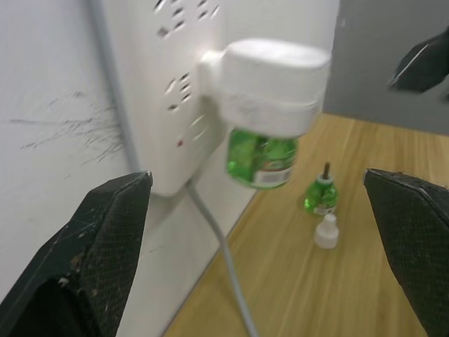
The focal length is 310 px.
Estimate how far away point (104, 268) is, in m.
0.07
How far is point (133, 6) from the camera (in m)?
0.14
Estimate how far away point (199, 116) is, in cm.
20.5
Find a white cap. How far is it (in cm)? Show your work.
Position in the image: (326, 231)
Endpoints: (326, 214), (326, 248)
Span in the image = 248 - 214 = 34 px
Actual span ~ 4.0 cm
Depth = focal length * actual span / span in the image = 310 * 4.0 / 34 = 36.5 cm
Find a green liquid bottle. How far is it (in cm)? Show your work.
Position in the image: (260, 160)
Endpoints: (228, 155), (292, 166)
Span in the image = sqrt((292 - 228)**2 + (166 - 155)**2) = 65 px
Actual span ~ 4.0 cm
Depth = focal length * actual span / span in the image = 310 * 4.0 / 65 = 19.1 cm
